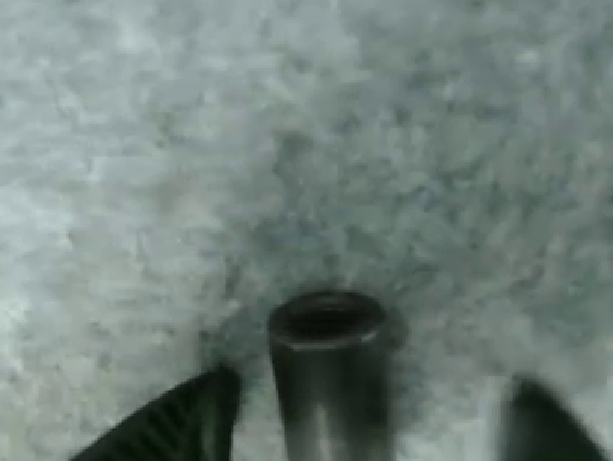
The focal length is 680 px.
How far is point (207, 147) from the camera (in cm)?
9.0
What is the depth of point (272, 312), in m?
0.099
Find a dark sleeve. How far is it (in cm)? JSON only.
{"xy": [335, 399], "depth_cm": 9.5}
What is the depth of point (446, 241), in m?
0.095
